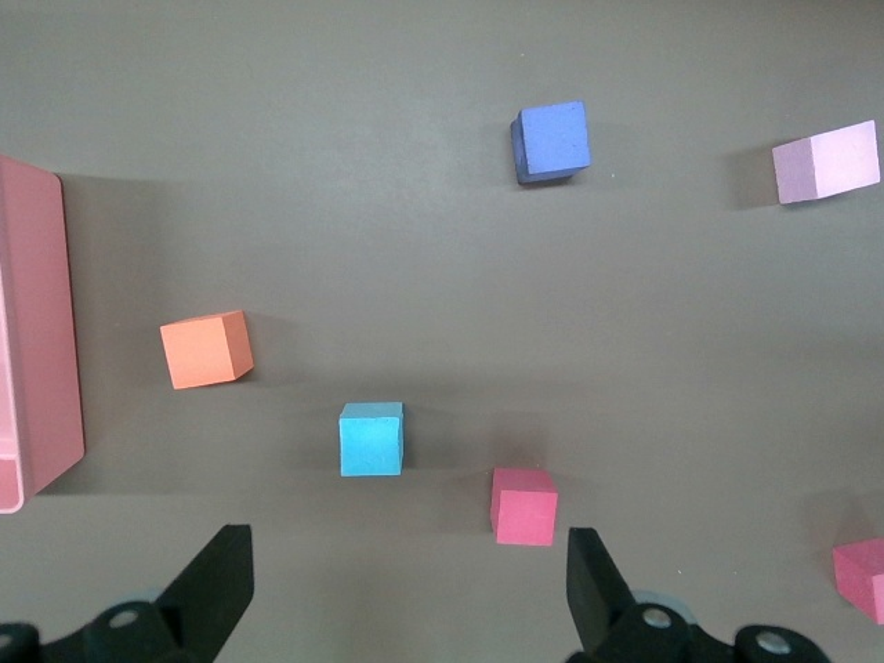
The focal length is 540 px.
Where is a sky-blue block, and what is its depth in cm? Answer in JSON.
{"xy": [373, 427], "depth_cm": 52.2}
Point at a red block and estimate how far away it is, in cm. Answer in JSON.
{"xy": [522, 493], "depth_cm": 54.1}
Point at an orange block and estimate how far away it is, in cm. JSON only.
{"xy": [207, 348], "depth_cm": 50.6}
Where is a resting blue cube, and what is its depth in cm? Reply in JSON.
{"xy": [550, 134], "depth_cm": 48.9}
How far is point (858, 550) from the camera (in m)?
0.620
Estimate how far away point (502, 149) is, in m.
0.546
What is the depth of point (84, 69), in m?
0.519
